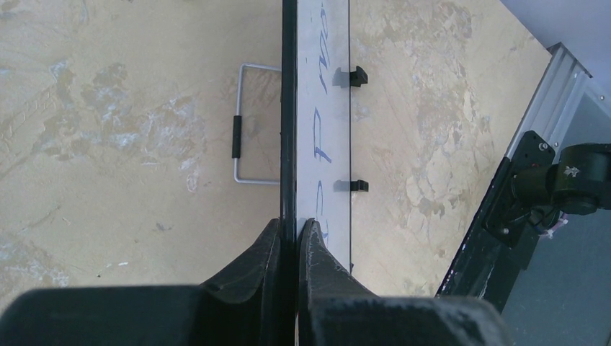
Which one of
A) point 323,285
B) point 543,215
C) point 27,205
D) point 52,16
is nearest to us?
point 323,285

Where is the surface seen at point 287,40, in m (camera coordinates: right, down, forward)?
(-0.009, -0.054, 0.122)

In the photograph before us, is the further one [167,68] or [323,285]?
[167,68]

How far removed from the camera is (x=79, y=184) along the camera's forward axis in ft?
1.088

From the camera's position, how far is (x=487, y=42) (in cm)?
53.1

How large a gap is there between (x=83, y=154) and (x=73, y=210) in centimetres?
6.1

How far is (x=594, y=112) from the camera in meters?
0.588

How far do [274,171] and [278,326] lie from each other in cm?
30.7

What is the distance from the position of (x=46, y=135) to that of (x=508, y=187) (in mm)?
634

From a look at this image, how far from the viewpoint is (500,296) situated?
481 millimetres

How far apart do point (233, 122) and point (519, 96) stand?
1.634 feet

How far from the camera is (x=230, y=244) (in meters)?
0.374

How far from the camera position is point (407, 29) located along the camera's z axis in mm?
482

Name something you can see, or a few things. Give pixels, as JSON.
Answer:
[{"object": "board", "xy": [331, 109]}, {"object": "wire loop stand", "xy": [236, 137]}]

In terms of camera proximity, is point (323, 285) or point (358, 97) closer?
point (323, 285)

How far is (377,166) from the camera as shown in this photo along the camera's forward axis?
0.444 meters

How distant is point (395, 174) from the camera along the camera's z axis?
45.2cm

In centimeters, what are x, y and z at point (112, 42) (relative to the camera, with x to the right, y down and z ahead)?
(-22.9, -15.4, 35.4)
